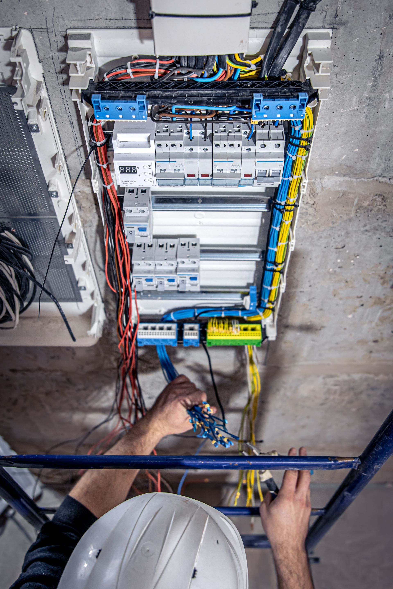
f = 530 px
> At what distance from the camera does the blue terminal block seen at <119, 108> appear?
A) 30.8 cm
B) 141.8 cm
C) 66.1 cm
C) 66.1 cm
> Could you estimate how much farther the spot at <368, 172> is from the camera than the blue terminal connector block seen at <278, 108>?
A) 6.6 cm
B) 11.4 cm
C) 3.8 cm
B) 11.4 cm
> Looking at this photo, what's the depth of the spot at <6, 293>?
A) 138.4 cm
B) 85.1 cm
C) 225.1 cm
B) 85.1 cm
